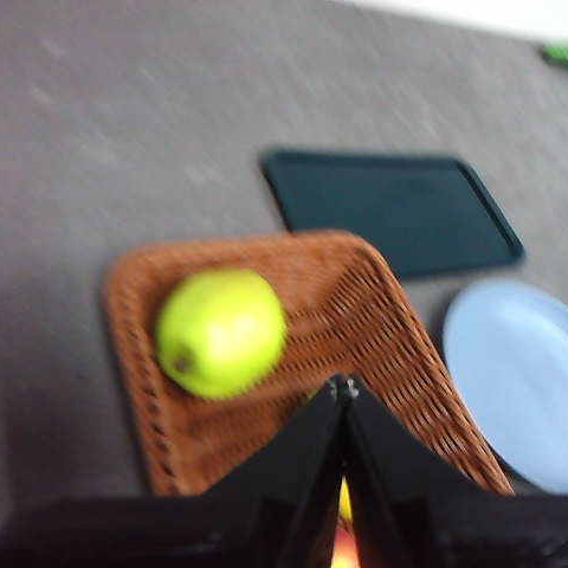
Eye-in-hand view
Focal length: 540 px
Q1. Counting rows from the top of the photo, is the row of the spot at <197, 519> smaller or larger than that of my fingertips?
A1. Larger

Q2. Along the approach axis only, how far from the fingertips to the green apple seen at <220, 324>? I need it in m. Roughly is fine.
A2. 0.16 m

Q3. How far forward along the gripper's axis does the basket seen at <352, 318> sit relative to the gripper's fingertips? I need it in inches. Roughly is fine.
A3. 11 in

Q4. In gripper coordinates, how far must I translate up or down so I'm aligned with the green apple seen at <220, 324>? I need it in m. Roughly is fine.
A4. 0.05 m down

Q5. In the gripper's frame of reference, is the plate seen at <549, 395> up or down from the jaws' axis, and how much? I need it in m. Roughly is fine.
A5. 0.19 m down

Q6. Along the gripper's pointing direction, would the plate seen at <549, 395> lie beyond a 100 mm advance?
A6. Yes

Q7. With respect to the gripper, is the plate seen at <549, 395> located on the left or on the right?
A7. Right

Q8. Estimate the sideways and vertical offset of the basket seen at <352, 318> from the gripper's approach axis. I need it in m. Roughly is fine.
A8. 0.01 m right, then 0.10 m down

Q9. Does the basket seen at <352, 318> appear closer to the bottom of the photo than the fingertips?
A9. No

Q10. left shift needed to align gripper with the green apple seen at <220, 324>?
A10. Yes

